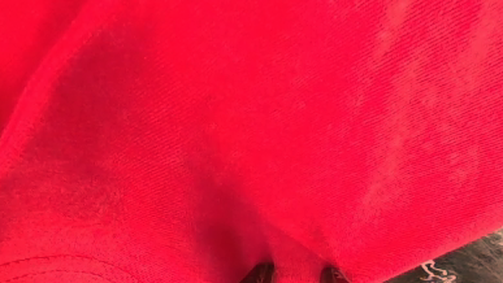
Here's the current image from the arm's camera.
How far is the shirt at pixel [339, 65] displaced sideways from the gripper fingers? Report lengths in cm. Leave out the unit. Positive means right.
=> 0.9
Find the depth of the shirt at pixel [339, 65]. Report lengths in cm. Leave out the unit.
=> 9.5
